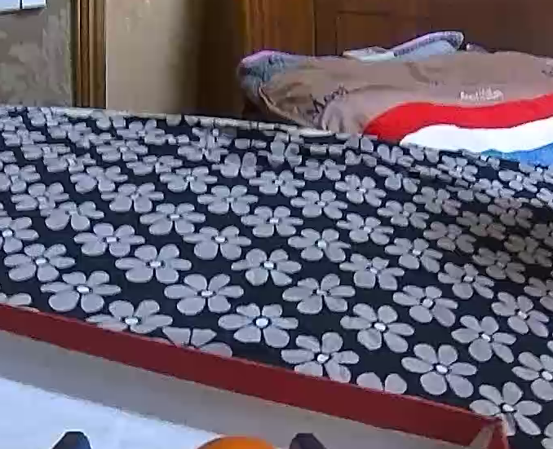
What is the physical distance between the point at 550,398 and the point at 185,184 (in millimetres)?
272

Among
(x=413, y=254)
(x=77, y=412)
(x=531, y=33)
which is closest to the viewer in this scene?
(x=77, y=412)

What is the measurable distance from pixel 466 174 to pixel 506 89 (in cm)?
92.1

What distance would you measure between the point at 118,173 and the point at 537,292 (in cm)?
29.5

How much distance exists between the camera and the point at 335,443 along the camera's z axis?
211 millimetres

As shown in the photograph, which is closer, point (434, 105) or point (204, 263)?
point (204, 263)

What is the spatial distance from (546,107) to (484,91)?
19.8 cm

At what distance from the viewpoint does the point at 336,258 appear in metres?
0.357

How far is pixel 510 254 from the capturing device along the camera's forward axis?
1.302 ft

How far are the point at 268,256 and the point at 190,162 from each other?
0.134m

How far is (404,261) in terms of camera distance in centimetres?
36.8

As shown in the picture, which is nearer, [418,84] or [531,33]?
[418,84]

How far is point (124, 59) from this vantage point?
1099 mm

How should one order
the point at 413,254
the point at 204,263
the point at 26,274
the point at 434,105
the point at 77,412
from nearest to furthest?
1. the point at 77,412
2. the point at 26,274
3. the point at 204,263
4. the point at 413,254
5. the point at 434,105

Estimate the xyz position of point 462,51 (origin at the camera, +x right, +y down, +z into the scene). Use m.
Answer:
(0.464, -0.431, 1.420)

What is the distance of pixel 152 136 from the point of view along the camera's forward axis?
0.503 metres

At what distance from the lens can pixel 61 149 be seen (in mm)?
457

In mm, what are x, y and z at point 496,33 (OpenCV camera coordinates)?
(687, -595, 1734)

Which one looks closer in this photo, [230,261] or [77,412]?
[77,412]

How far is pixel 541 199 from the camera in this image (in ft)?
1.648

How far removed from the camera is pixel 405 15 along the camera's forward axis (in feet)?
4.701

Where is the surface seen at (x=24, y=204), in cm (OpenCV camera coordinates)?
(-16.4, -1.5, 37.6)

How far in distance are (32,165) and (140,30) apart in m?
0.755
